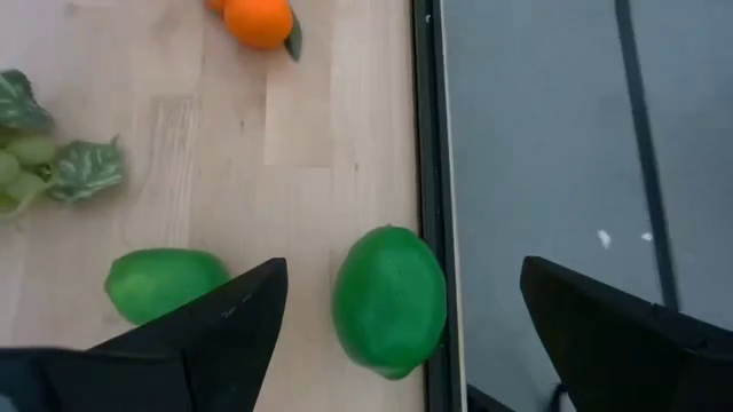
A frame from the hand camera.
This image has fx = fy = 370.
In the camera view, which side of the lighter green fruit seen at 167,284, right or left, faces away from the gripper?
=> Left
If I put my fingers on the left side of the lighter green fruit seen at 167,284, from the camera's view, are they between the lighter green fruit seen at 167,284 and the dark green lime?
=> No
